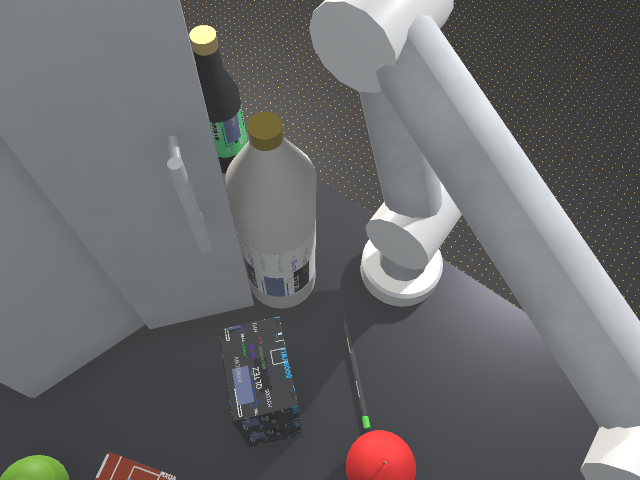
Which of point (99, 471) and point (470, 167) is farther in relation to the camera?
point (99, 471)

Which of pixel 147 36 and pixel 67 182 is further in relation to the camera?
pixel 67 182

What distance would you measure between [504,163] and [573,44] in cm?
179.1

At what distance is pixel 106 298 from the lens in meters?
0.614

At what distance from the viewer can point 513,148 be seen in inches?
15.58

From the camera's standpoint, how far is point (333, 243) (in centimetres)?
77.5

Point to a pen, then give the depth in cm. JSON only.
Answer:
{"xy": [356, 375], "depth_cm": 68.1}

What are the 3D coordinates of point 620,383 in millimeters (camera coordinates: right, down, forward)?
(194, 93, 363)

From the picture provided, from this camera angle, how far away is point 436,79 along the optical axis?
401 mm

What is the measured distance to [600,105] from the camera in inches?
70.07

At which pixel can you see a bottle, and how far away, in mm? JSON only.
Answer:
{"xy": [274, 213], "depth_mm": 522}

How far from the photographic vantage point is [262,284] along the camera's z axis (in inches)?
26.44

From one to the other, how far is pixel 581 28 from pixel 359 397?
1788 mm

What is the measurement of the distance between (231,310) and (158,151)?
1.111 feet

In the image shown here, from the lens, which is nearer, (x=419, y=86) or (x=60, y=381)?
(x=419, y=86)

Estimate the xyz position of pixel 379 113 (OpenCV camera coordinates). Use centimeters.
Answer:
(5.1, -10.9, 48.4)

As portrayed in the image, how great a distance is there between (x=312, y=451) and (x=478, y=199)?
389mm

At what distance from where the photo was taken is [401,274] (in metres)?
0.695

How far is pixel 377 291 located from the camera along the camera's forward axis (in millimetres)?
716
